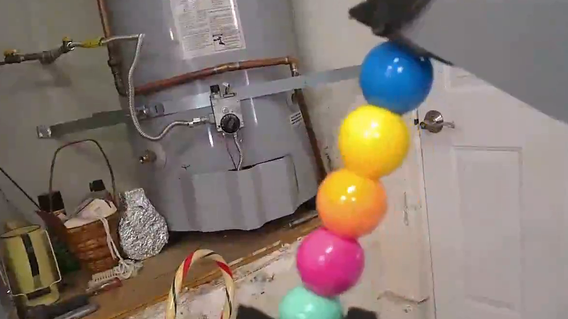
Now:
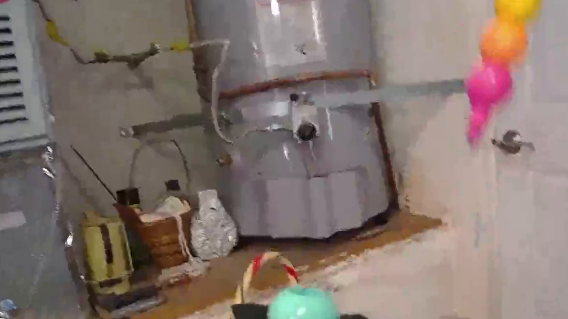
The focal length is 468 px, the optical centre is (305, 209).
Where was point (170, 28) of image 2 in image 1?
[83, 22]
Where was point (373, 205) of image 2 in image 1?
[302, 192]
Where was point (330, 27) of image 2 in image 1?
[248, 14]
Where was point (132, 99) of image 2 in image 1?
[48, 99]
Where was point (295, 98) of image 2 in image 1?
[215, 89]
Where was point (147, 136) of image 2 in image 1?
[66, 136]
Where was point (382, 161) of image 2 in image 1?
[310, 147]
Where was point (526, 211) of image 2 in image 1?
[451, 188]
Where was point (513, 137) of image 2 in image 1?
[434, 116]
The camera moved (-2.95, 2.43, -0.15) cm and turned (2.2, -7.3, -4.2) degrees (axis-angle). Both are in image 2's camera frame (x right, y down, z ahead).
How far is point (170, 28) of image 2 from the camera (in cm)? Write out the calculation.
Same point in image 1: (83, 22)
Lens distortion: too large to triangulate
Estimated depth ≈ 174.8 cm
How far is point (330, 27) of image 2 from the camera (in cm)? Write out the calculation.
Same point in image 1: (248, 14)
Lens distortion: small
Without the rotation = (248, 14) rotated by (-2.2, 7.3, 4.2) degrees = (322, 34)
Shift in x = 322 − 330 = -8 px, too small to triangulate
Estimated depth ≈ 140.6 cm
